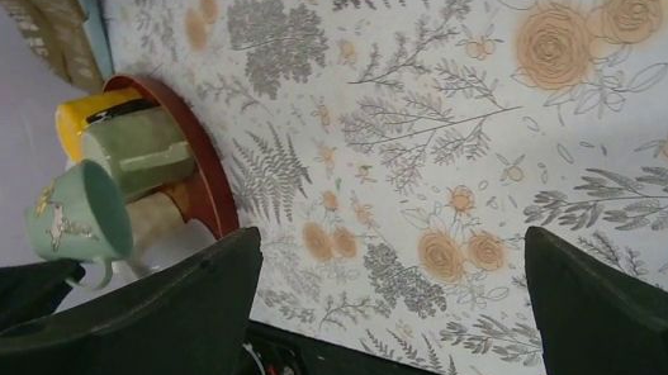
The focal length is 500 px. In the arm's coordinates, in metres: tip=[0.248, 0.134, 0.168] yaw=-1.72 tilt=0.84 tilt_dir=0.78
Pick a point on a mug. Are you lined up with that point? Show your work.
Mug: pixel (76, 219)
Where the gripper would land if lowered vertically: (596, 119)
Gap right in the image ~ -0.337 m
Gap up in the image ~ -0.116 m
Image right, in the arm's axes = (cos(yaw), sin(yaw)) = (cos(-1.72), sin(-1.72)) = (-0.149, -0.989)
Image up, in the arm's axes = (-sin(yaw), cos(yaw)) = (0.989, -0.149)
Move = gap right * image right + gap up * image up = -0.337 * (-0.149, -0.989) + (-0.116) * (0.989, -0.149) = (-0.065, 0.351) m
Goal = tip + move = (0.248, 0.134) + (-0.065, 0.351) = (0.183, 0.485) m
Length of the move = sqrt((-0.065)**2 + 0.351**2) = 0.357 m
Lined up (within 0.02 m)? 0.357 >= 0.02, so no
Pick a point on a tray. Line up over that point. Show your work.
Tray: pixel (216, 185)
Where the gripper would land if lowered vertically: (596, 119)
Gap right in the image ~ -0.373 m
Gap up in the image ~ -0.146 m
Image right, in the arm's axes = (cos(yaw), sin(yaw)) = (cos(-1.72), sin(-1.72)) = (-0.149, -0.989)
Image up, in the arm's axes = (-sin(yaw), cos(yaw)) = (0.989, -0.149)
Move = gap right * image right + gap up * image up = -0.373 * (-0.149, -0.989) + (-0.146) * (0.989, -0.149) = (-0.089, 0.391) m
Goal = tip + move = (0.248, 0.134) + (-0.089, 0.391) = (0.159, 0.525) m
Length of the move = sqrt((-0.089)**2 + 0.391**2) = 0.401 m
Lined up to begin with (within 0.02 m)? 0.401 >= 0.02, so no
